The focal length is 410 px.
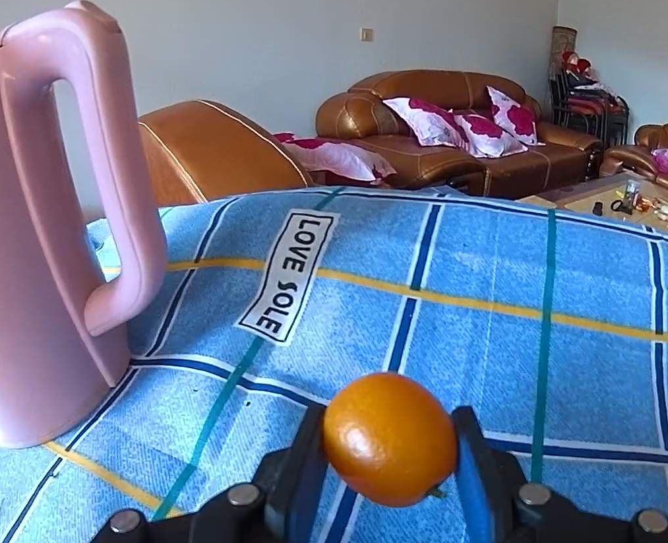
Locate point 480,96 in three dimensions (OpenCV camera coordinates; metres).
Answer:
(1.002, -1.287, 2.577)

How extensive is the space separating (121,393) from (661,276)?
34.4 cm

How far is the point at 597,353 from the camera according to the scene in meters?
0.18

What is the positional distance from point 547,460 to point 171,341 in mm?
223

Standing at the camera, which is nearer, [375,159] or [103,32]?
[103,32]

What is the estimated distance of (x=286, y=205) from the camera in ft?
0.93

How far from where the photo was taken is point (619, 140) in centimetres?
299.8

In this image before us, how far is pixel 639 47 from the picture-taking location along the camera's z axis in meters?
2.61

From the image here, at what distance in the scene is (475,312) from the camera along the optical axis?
0.21m

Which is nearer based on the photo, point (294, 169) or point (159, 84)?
point (294, 169)

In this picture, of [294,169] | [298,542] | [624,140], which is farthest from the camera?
[624,140]

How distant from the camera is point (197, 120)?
98.2 cm

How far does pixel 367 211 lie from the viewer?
0.875 ft

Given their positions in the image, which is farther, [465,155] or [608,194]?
[465,155]

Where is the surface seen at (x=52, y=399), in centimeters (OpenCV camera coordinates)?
(-16.0, 6.4, 17.7)

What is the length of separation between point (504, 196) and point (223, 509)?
219.7 cm

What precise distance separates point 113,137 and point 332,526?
18.2 centimetres

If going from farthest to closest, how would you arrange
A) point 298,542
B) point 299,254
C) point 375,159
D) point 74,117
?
1. point 74,117
2. point 375,159
3. point 299,254
4. point 298,542

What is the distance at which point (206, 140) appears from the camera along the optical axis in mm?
935

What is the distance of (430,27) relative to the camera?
2.48 meters

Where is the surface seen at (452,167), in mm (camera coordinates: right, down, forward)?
(539, -496, 1786)

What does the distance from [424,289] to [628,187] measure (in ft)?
5.26

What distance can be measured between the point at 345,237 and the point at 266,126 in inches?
83.33
